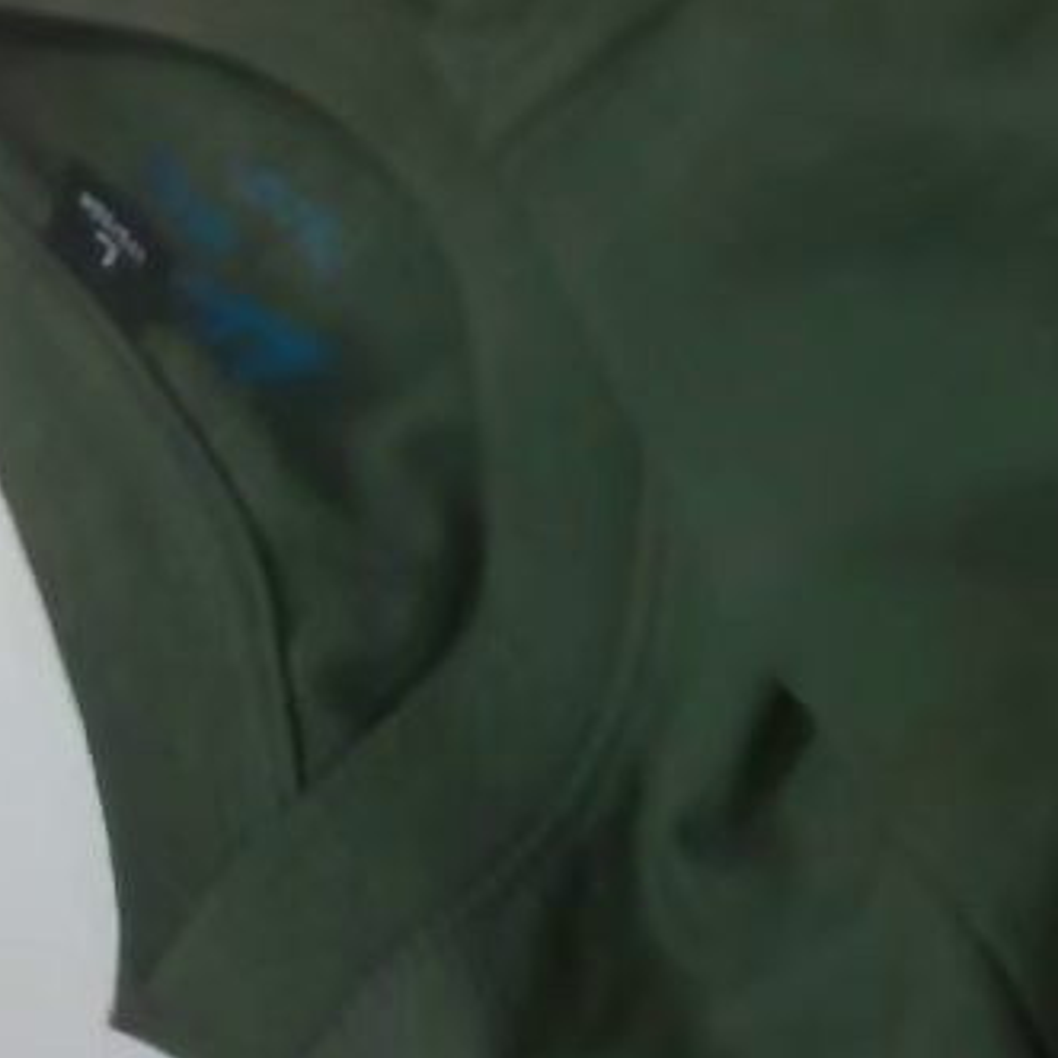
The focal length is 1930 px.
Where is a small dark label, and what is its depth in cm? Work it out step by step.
Location: (107, 244)
Edges: (58, 194), (167, 303)
Span in pixels = √((167 − 58)² + (303 − 194)²) = 154 px
Actual span ≈ 1.9 cm
Depth = focal length × actual span / span in pixels = 1930 × 1.9 / 154 = 23.8 cm
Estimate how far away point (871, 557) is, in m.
0.220
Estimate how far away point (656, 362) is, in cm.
23.2
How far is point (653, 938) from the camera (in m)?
0.227
